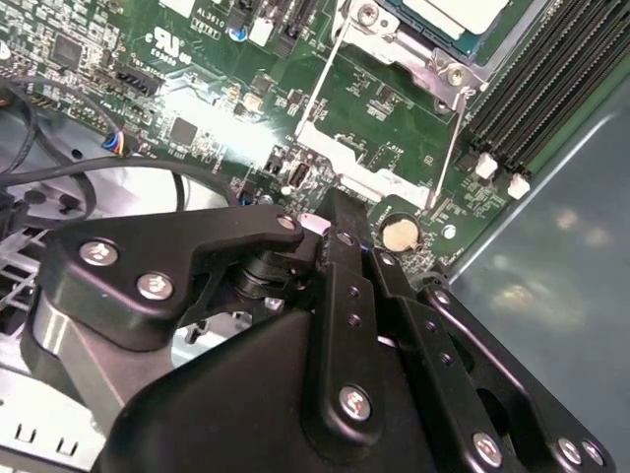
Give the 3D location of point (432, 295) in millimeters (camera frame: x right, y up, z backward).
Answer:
(38, -20, -124)

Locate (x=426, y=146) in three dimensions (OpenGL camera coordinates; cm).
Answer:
(5.6, 4.3, -19.2)

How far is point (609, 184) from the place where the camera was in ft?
0.526

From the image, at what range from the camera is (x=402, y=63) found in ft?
0.543

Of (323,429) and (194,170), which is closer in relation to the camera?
(323,429)

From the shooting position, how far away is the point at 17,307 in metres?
0.170

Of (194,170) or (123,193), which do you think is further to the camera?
(123,193)

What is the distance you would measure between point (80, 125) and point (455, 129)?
0.627 ft

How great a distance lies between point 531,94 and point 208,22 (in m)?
0.147

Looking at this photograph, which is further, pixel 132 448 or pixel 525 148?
pixel 525 148

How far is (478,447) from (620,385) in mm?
135

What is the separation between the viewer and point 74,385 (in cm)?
7.5

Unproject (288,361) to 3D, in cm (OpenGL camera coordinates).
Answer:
(-0.5, -2.5, -7.6)

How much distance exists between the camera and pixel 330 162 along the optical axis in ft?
0.648

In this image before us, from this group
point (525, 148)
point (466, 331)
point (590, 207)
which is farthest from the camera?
point (525, 148)

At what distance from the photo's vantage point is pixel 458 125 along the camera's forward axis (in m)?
0.186

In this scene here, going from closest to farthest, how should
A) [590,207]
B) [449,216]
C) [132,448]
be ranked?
[132,448], [590,207], [449,216]

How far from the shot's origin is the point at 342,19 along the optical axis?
0.164 meters

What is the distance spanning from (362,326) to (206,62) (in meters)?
0.145

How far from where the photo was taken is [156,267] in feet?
0.249

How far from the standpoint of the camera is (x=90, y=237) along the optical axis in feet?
0.243

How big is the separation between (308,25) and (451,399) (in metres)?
0.154

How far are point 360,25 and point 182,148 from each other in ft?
0.334
